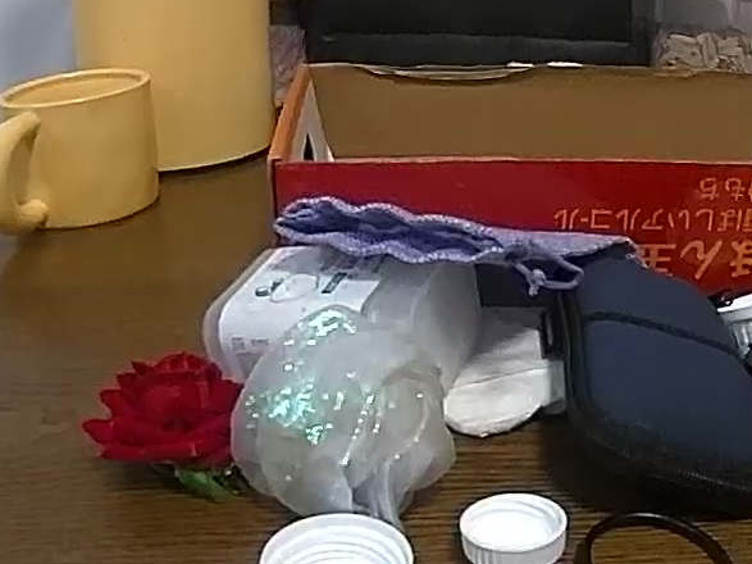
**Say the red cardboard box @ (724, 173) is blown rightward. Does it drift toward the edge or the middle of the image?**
The edge

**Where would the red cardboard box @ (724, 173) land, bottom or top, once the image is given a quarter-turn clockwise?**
Bottom

